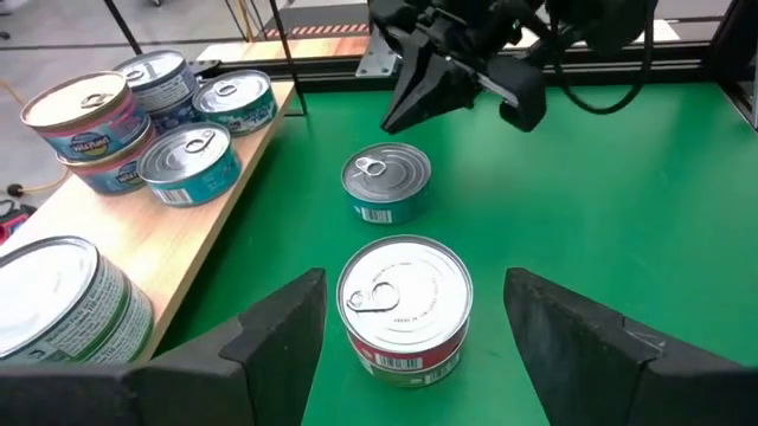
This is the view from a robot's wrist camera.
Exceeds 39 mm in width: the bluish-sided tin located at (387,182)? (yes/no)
yes
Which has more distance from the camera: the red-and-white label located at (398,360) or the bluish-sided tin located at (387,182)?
the bluish-sided tin
